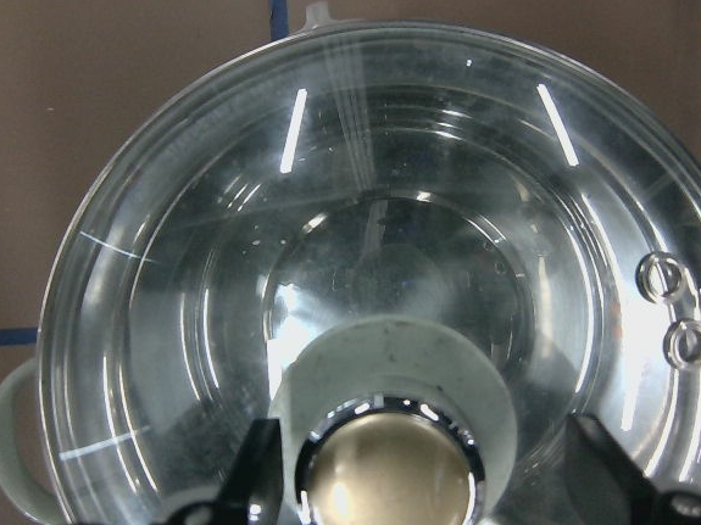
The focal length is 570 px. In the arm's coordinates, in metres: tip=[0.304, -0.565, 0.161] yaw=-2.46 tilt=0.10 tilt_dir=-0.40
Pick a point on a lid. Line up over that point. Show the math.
Lid: at (602, 286)
Where the gripper would land: (420, 436)
Offset right in the image ≈ 0.079 m
Offset up in the image ≈ 0.031 m
Image right, in the arm's axes = (cos(yaw), sin(yaw)) = (cos(-2.46), sin(-2.46)) = (-0.777, -0.630)
Image up, in the arm's axes = (-sin(yaw), cos(yaw)) = (0.630, -0.777)
Move = offset right × image right + offset up × image up = 0.079 × (-0.777, -0.630) + 0.031 × (0.630, -0.777) = (-0.042, -0.074) m
Goal = tip + move = (0.304, -0.565) + (-0.042, -0.074) = (0.262, -0.639) m
Length of the move = √((-0.042)² + (-0.074)²) = 0.085 m
Lined up to begin with (within 0.02 m)? 0.085 ≥ 0.02, so no
